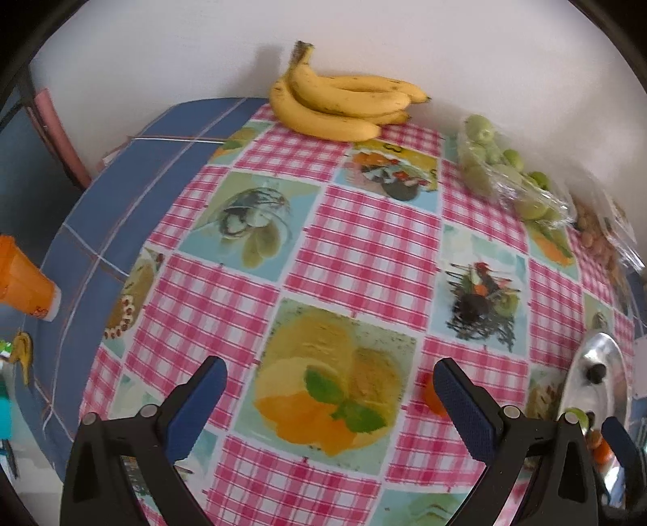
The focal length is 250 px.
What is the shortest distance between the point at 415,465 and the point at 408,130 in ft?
1.326

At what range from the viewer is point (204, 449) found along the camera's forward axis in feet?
0.468

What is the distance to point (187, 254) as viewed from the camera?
20.9cm

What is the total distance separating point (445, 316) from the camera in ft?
0.631

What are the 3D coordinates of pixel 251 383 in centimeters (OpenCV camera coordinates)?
(-5.6, 7.3, 16.8)

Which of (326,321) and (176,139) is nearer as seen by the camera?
(326,321)

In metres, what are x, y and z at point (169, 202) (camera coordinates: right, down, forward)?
(-0.187, -0.097, 0.238)

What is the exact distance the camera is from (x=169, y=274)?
0.658ft

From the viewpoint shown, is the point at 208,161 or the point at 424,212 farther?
the point at 208,161

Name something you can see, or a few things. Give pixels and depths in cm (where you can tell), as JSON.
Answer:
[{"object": "plain white wall", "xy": [162, 49]}, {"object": "tablecloth", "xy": [364, 243], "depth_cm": 21.8}, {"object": "pink board", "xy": [53, 117]}, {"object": "orange cup", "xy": [24, 279]}, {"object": "blue cloth", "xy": [121, 194]}]

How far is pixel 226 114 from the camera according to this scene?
0.323 metres

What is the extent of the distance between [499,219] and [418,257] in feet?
0.448

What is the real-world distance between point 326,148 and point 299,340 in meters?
0.231

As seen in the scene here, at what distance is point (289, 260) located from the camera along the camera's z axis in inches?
8.23

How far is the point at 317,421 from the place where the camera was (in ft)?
0.521

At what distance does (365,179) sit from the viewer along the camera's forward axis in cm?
24.8

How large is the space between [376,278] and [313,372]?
0.299 feet
